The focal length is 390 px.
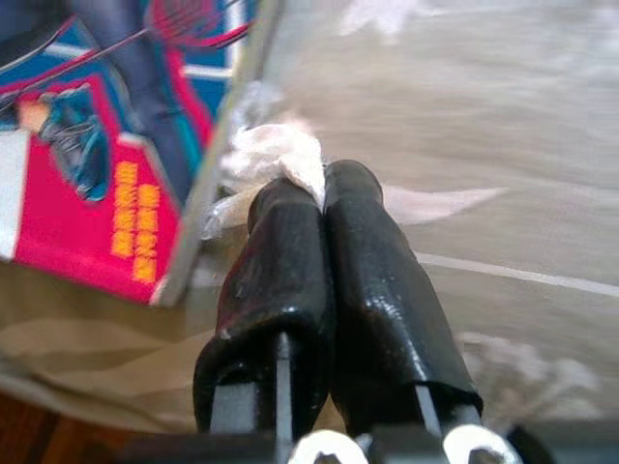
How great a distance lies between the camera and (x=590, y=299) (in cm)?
11.2

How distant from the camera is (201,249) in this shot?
0.403 ft

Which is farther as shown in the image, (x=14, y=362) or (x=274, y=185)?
(x=14, y=362)

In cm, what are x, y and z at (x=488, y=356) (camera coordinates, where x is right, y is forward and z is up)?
(5.2, 11.3, -3.7)

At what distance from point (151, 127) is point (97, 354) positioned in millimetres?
87

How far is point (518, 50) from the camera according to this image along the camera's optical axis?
0.13 metres

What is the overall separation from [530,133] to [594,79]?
29 millimetres

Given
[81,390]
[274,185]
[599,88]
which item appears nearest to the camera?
[274,185]

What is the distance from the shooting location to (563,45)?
0.13 m

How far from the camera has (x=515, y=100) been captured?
0.12 m

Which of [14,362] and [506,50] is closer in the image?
[506,50]

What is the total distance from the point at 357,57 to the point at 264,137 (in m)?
0.04

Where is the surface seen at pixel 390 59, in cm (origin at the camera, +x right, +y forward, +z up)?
(2.7, 13.1, 5.7)

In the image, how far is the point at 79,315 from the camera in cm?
13.9

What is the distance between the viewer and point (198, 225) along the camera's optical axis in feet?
0.37

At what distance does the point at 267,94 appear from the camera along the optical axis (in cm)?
12.8

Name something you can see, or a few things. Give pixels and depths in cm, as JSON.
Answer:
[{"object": "small crumpled white wad", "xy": [273, 156], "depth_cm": 11.8}]

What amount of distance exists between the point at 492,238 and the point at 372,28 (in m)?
0.08
